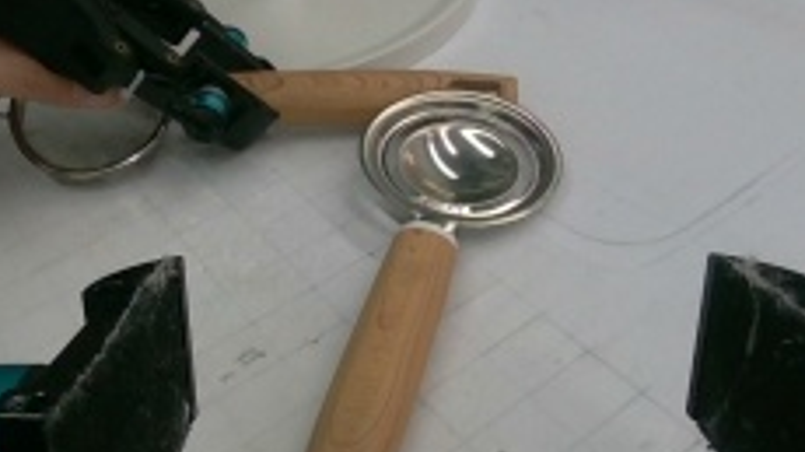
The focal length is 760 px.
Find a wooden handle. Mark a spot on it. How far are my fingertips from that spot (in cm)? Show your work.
Where the fingertips would meet: at (424, 333), depth ≈ 11.2 cm
Wooden handle: at (386, 355), depth ≈ 20.5 cm
Ahead = object depth - fingertip depth = 20.5 - 11.2 = 9.3 cm
Right of the fingertips ≈ -0.3 cm
Down from the fingertips ≈ 1.3 cm
Total distance = sqrt(ahead^2 + right^2 + down^2) = sqrt(9.3^2 + (-0.3)^2 + 1.3^2) = 9.4 cm
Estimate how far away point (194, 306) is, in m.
0.254
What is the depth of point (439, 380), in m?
0.219
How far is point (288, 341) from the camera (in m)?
0.237
